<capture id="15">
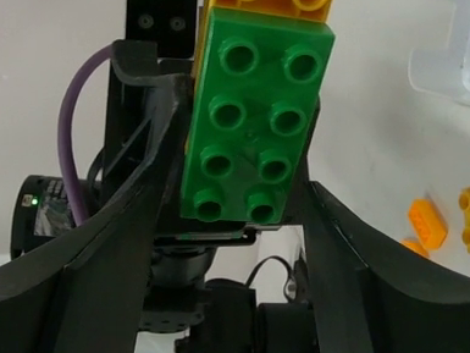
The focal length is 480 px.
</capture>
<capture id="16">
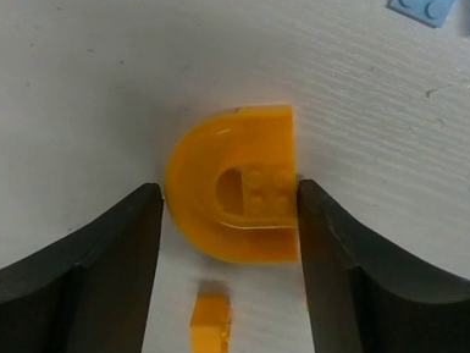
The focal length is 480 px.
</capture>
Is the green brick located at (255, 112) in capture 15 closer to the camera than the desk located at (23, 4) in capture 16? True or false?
true
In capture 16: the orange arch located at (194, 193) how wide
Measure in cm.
3.9 cm
